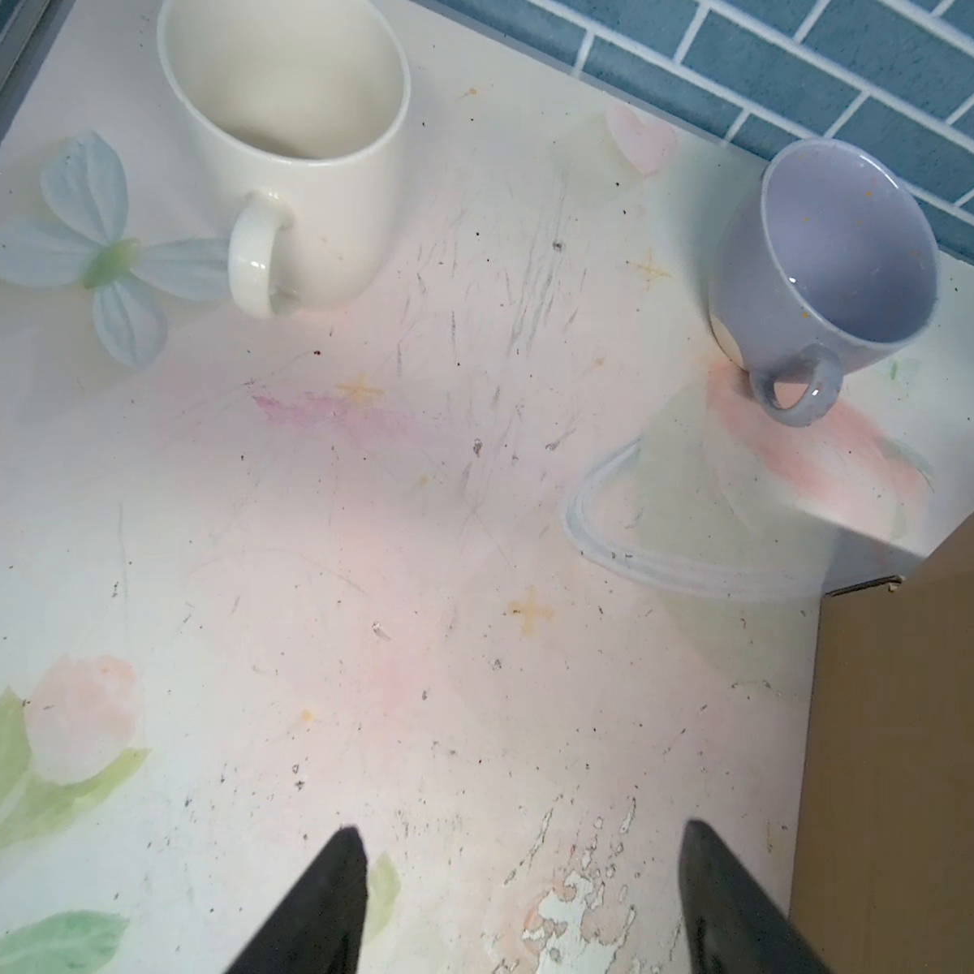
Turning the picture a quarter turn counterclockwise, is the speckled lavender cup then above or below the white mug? above
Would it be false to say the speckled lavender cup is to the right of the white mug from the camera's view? no
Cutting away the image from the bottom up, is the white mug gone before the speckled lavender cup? no
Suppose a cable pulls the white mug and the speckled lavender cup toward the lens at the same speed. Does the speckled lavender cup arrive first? no
